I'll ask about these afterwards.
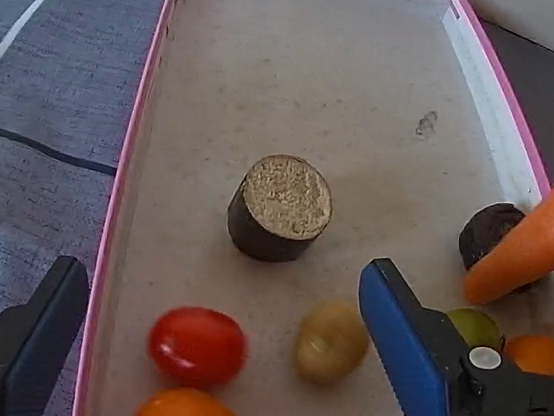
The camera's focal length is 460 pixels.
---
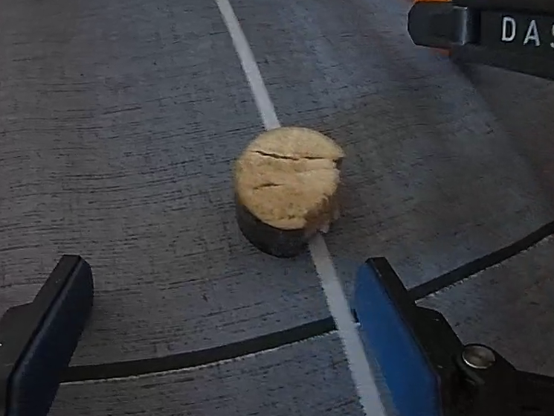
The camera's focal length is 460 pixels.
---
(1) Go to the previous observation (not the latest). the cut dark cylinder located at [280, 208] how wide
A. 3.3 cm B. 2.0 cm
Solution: A
